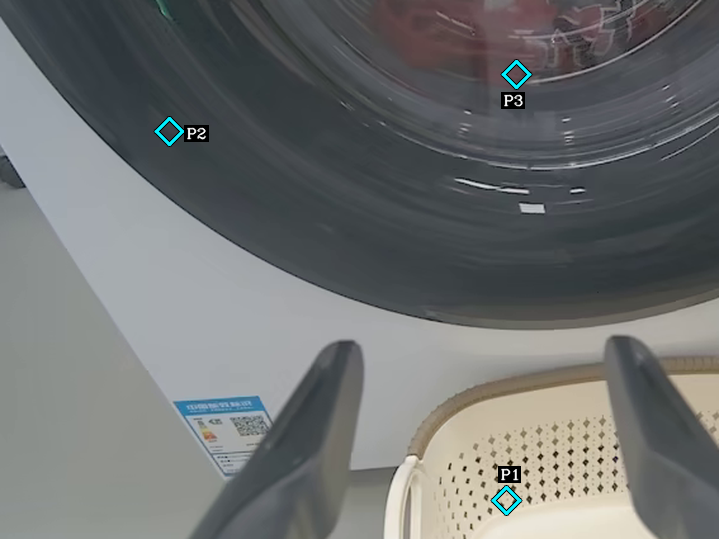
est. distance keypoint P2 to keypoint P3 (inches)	8
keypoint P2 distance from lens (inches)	11
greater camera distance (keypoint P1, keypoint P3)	keypoint P1
